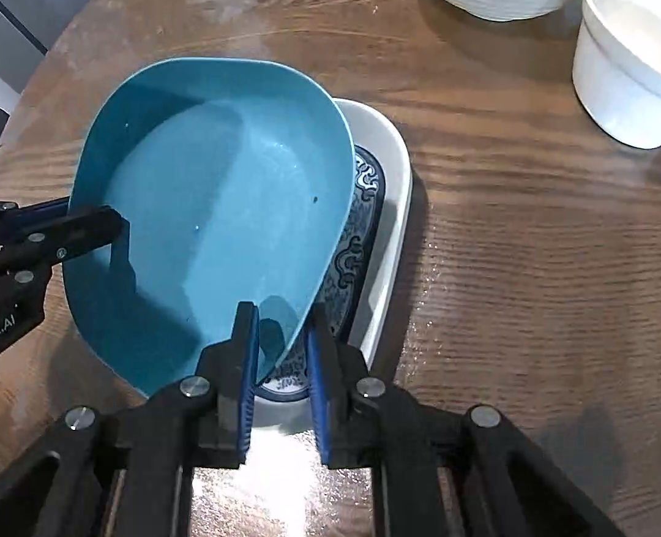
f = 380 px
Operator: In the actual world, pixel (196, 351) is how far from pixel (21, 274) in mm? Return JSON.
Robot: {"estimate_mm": 71}
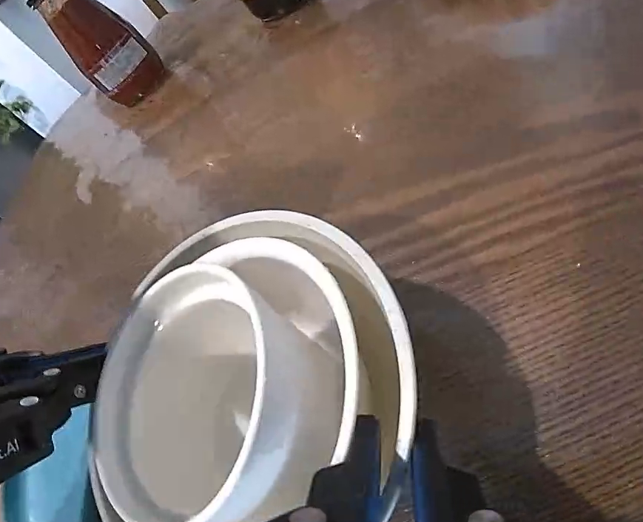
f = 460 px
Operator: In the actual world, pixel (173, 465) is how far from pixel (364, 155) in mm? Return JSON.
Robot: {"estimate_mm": 176}
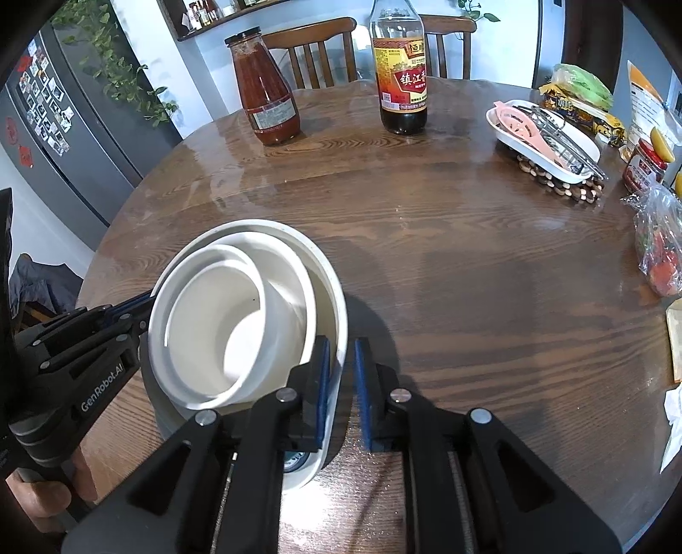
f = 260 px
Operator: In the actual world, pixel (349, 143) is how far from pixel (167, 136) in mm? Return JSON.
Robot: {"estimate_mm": 1307}
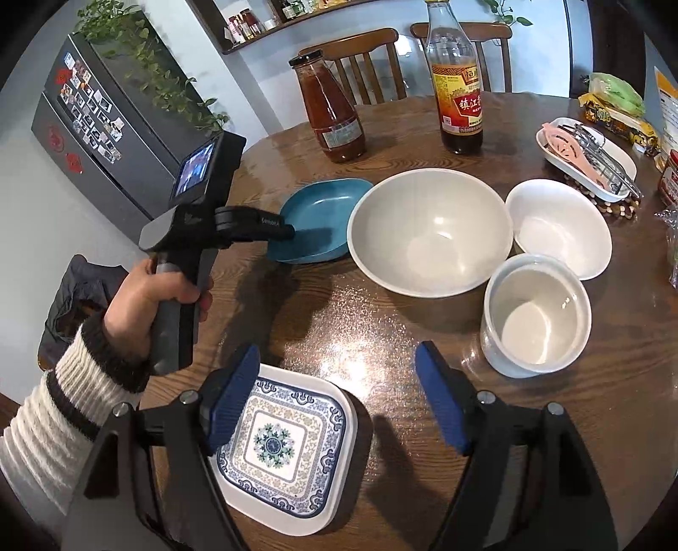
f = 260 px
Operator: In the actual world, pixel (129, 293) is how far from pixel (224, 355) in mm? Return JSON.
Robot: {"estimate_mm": 144}
